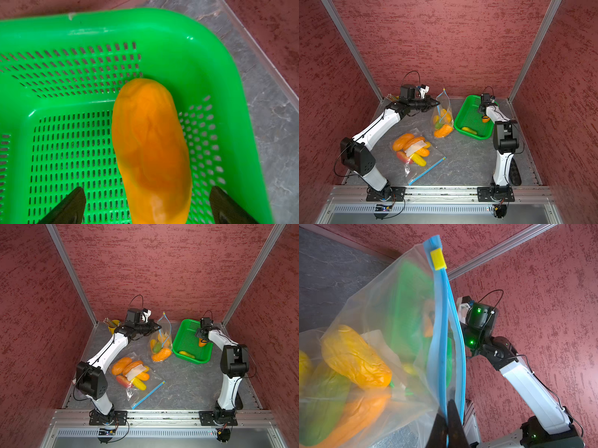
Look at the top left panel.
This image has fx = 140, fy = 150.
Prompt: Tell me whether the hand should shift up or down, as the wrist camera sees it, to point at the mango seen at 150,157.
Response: up

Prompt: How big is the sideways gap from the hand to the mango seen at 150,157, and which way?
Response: right: 0.2 centimeters

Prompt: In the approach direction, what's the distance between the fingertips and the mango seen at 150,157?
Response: approx. 2.4 centimeters

